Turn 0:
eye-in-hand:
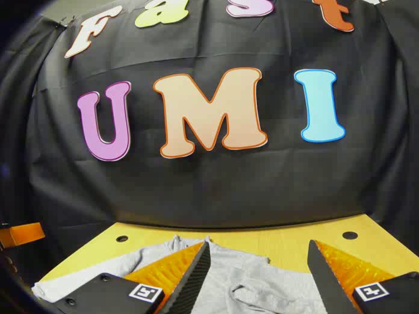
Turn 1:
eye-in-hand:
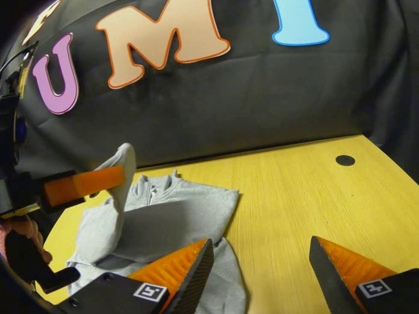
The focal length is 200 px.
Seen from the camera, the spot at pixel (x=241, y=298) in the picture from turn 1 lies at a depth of twenty-one centimetres.
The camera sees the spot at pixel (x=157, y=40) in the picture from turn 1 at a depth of forty-five centimetres.
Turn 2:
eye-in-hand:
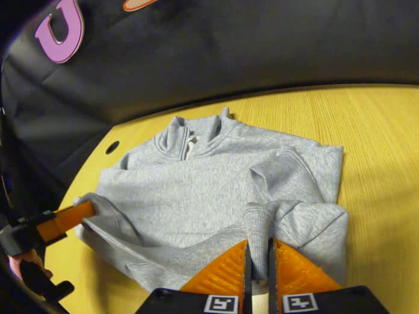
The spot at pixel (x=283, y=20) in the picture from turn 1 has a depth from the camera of forty centimetres.
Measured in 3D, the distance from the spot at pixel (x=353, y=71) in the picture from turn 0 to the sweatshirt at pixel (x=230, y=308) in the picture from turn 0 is one hundred three centimetres.
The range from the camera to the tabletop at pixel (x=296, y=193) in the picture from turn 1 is thirty-eight centimetres.
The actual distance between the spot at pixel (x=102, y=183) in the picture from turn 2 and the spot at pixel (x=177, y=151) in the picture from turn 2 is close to nineteen centimetres.
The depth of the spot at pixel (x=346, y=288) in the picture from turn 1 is six centimetres.
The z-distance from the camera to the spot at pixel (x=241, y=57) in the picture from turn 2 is thirty-four centimetres.
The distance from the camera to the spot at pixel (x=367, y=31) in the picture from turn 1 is thirty-three centimetres.
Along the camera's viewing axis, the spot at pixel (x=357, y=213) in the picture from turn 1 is twenty-seven centimetres out.
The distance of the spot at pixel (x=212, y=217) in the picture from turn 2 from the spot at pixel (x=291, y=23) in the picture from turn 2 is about thirty-nine centimetres.
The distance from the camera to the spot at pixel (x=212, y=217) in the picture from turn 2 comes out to twenty-two centimetres.
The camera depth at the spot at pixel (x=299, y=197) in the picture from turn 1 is thirty-seven centimetres.
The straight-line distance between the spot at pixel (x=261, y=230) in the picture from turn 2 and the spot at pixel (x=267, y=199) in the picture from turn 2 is seven centimetres.
